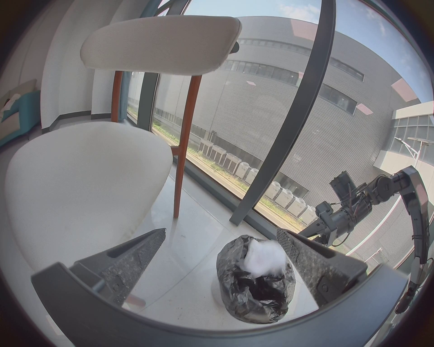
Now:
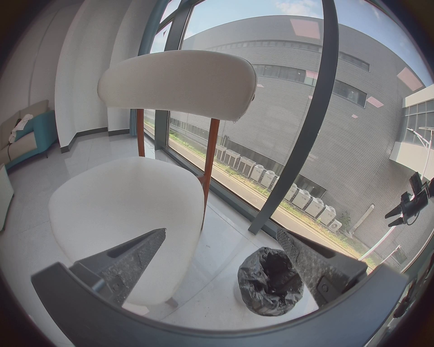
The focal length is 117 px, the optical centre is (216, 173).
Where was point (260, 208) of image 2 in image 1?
[241, 197]
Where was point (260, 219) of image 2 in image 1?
[242, 209]
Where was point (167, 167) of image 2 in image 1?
[135, 130]
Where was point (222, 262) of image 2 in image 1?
[199, 254]
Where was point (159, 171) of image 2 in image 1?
[125, 131]
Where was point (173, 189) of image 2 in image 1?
[133, 146]
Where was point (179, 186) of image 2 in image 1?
[142, 144]
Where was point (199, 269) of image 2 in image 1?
[171, 261]
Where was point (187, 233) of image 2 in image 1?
[132, 191]
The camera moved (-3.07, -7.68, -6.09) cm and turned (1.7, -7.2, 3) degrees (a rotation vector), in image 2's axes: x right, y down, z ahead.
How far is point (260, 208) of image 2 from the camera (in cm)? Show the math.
Match in image 1: (241, 197)
Lens distortion: small
With the camera's turn undone = (241, 197) rotated by (-1.7, 7.2, -3) degrees = (258, 200)
Disparity in y = 200 − 208 = -8 px, too small to triangulate
Estimated depth ≈ 78.3 cm
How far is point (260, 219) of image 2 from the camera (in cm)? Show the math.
Match in image 1: (242, 209)
Lens distortion: small
With the camera's turn undone = (242, 209) rotated by (-1.7, 7.2, -3) degrees = (260, 212)
Disparity in y = 212 − 219 = -7 px, too small to triangulate
Estimated depth ≈ 60.3 cm
